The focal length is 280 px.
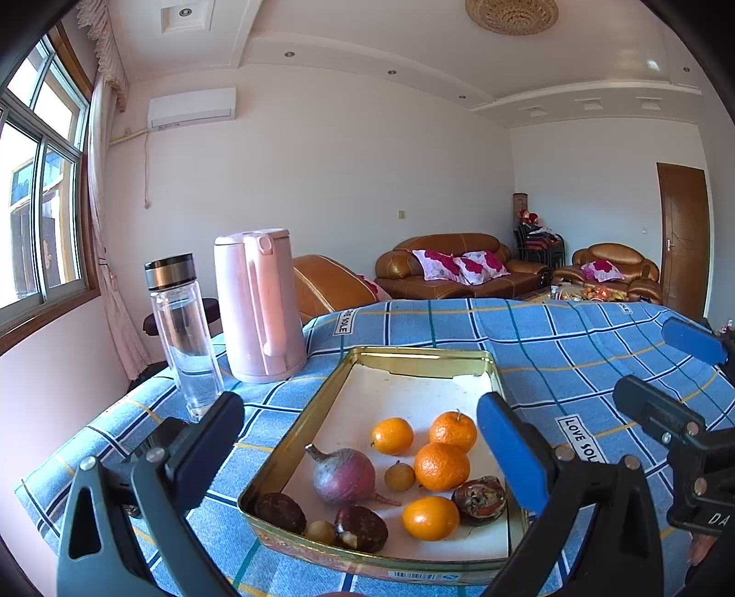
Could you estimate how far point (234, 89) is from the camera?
1659 mm

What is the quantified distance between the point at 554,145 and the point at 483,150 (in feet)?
4.167

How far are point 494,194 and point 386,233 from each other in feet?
7.045

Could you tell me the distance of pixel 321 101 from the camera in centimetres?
220.3

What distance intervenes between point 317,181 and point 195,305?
97.52 inches

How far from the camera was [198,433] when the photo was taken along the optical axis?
69 millimetres

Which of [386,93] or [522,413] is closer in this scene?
[522,413]

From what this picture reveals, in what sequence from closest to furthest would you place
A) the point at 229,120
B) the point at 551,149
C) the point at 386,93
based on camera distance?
the point at 229,120 < the point at 386,93 < the point at 551,149

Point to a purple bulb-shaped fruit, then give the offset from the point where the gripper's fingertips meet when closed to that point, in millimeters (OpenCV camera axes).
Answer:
(343, 475), offset (-11, 83, 50)

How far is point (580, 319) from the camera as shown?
42.0cm

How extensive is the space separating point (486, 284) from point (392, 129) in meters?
1.985

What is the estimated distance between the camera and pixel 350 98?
7.638 feet

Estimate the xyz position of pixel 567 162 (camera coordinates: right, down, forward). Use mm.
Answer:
(3152, -2296, 2919)

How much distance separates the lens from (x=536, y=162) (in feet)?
11.076

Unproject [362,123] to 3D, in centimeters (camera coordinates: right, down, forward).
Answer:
(3.0, -200.7, 247.4)

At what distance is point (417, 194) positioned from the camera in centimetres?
299.0

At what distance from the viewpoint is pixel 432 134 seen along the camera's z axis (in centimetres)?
291.5

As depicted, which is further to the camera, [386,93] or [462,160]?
[462,160]
